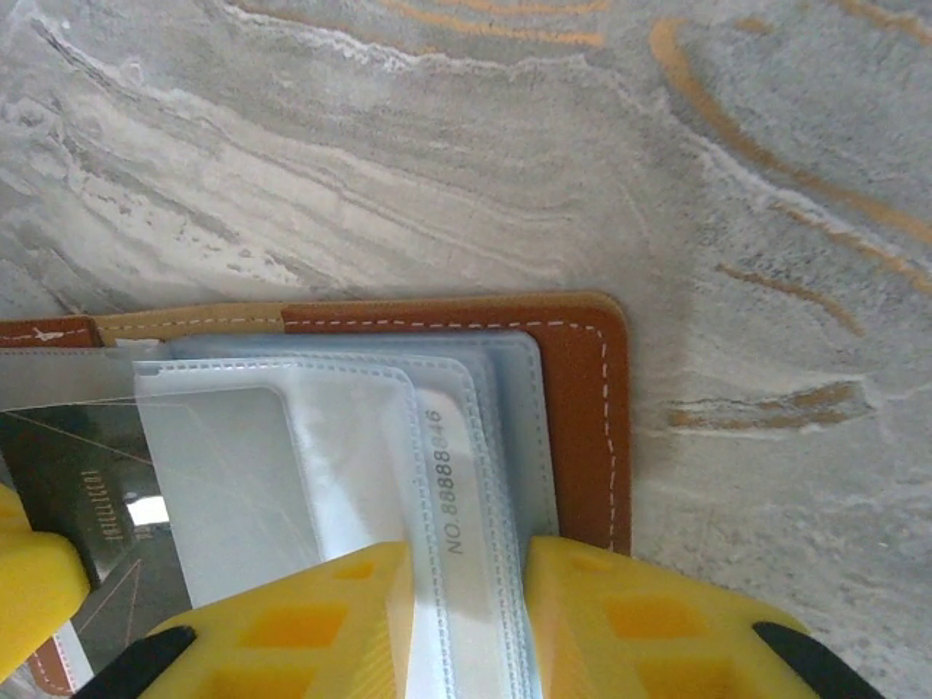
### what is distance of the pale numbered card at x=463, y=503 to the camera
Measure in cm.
8.4 cm

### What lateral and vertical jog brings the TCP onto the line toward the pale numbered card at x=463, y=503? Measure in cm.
0.2 cm to the left and 1.6 cm up

